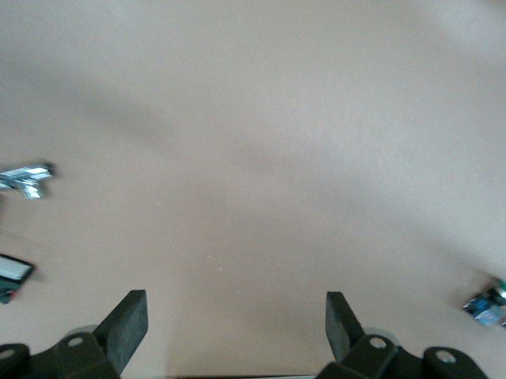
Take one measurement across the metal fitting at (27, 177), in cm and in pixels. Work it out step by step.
True span ≈ 3.8 cm
Edges: (26, 165), (29, 198)
Span in the image = √((29 - 26)² + (198 - 165)²) = 33 px
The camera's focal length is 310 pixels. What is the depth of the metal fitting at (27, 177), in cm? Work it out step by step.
Depth = focal length × true span / span in the image = 310 × 3.8 / 33 = 35.7 cm
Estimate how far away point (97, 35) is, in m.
0.319
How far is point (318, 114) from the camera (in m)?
0.379
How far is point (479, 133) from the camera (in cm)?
41.8
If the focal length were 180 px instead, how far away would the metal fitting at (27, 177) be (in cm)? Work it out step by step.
Depth = focal length × true span / span in the image = 180 × 3.8 / 33 = 20.7 cm
